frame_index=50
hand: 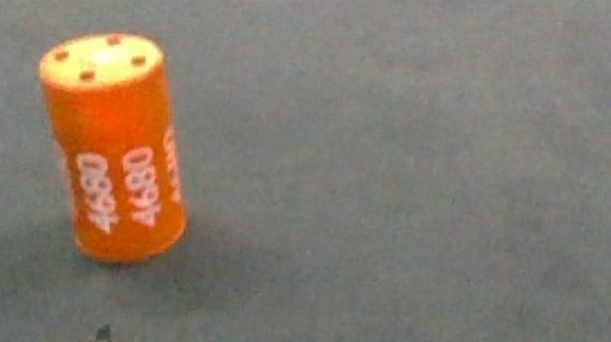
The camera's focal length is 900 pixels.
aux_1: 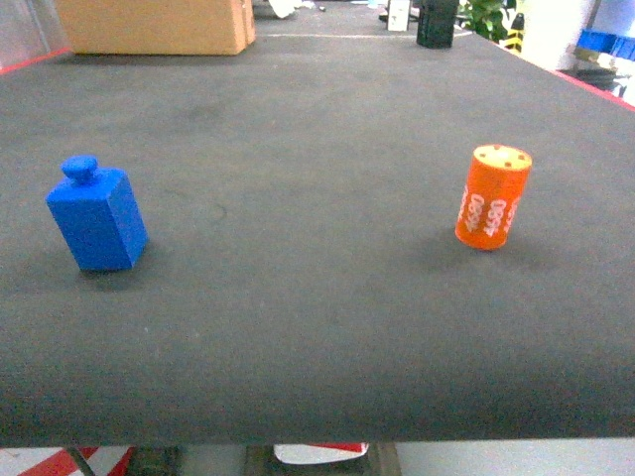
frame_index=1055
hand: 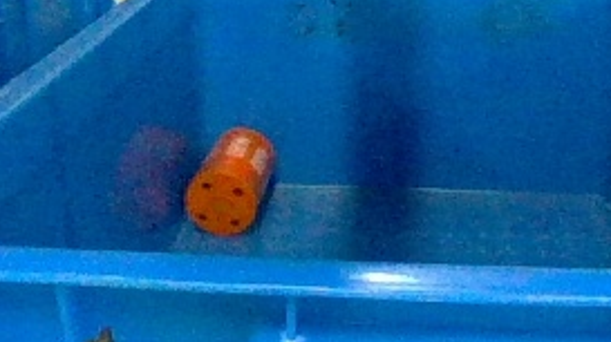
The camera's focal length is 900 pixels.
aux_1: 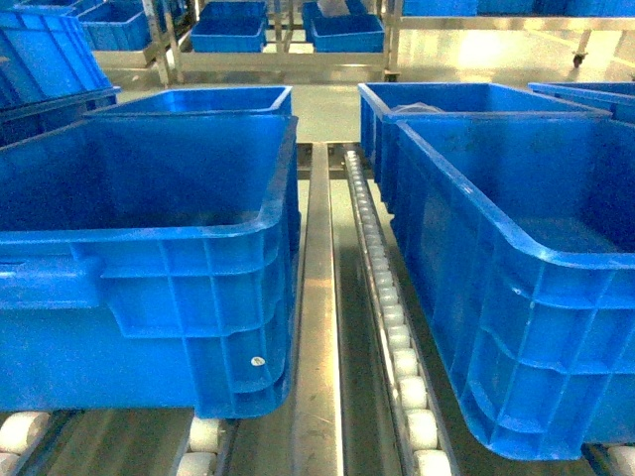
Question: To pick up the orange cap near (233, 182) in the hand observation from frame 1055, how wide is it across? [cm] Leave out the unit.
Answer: 4.4

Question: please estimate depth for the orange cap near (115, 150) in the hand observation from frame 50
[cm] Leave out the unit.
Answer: 33.3

